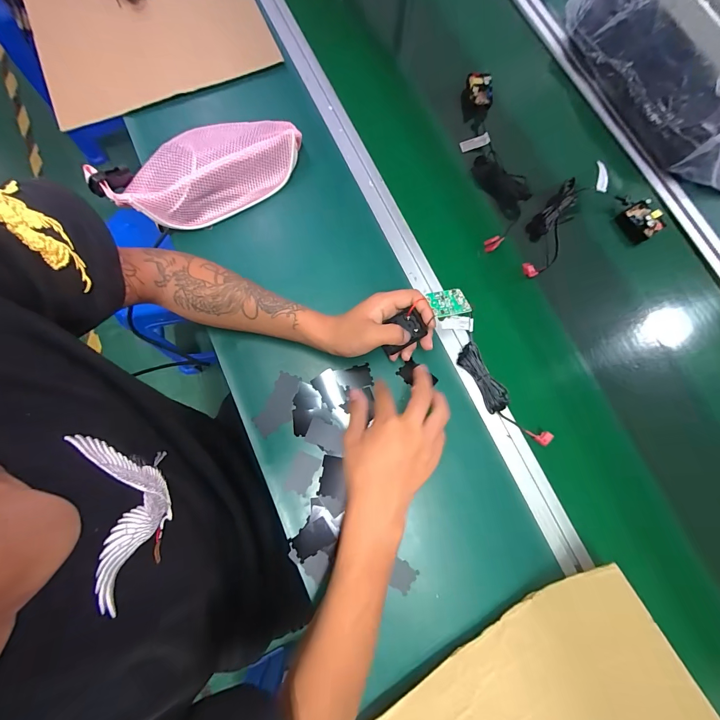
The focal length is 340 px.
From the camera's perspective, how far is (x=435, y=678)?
0.38 meters

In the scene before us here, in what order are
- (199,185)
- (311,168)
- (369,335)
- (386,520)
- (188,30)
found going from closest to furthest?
(386,520), (369,335), (199,185), (311,168), (188,30)

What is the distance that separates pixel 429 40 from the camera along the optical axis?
111.5 cm

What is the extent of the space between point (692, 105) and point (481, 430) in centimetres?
58.4

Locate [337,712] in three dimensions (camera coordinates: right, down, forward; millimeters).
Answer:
(-21, 328, 313)

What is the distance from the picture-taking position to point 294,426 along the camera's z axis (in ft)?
1.49

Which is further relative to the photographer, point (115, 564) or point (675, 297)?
point (675, 297)

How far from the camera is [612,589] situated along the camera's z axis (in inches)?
14.98

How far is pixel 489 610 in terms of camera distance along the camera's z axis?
0.40 m

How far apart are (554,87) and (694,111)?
326mm

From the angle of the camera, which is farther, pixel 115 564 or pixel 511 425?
pixel 511 425

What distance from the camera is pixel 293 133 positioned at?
502mm

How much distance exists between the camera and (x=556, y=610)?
0.40 metres

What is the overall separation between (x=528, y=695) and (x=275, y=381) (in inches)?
18.88

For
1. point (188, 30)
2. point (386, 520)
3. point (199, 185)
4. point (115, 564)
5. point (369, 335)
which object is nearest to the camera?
point (115, 564)

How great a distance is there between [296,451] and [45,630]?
0.936ft

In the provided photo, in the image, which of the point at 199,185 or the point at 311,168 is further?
the point at 311,168

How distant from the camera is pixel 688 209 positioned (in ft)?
1.90

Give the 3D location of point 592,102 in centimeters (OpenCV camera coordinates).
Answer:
(43.7, -48.4, 63.3)

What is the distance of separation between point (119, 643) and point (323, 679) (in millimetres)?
206

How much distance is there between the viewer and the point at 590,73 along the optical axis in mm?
607

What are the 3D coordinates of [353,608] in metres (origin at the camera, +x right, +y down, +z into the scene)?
(-0.007, 0.242, 0.328)

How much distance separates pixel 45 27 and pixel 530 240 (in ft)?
3.46
